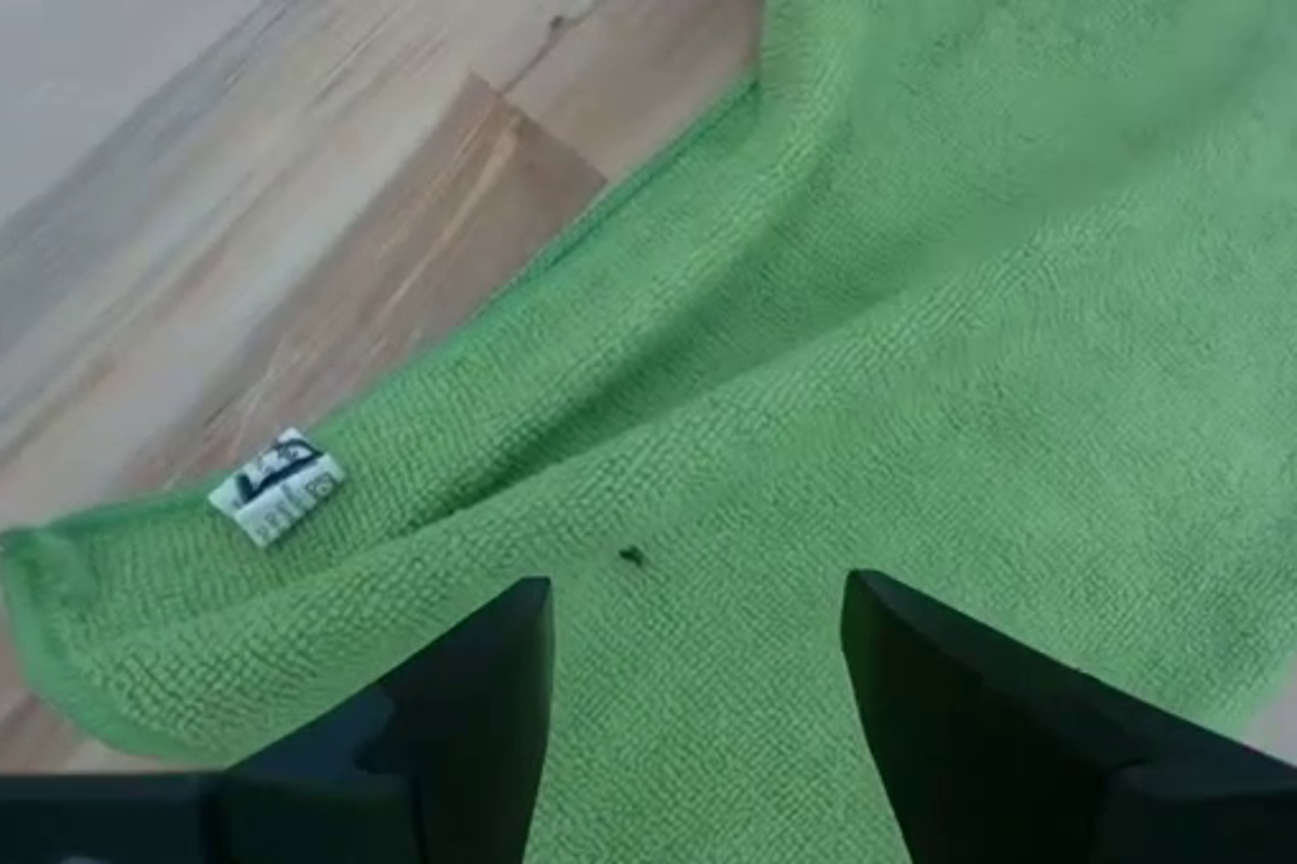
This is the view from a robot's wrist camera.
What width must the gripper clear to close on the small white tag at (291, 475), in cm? 1.9 centimetres.
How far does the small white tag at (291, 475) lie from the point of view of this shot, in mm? 152 millimetres.
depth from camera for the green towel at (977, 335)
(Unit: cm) 18.1 centimetres.
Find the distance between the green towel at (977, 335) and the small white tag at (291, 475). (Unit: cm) 14.6 centimetres.
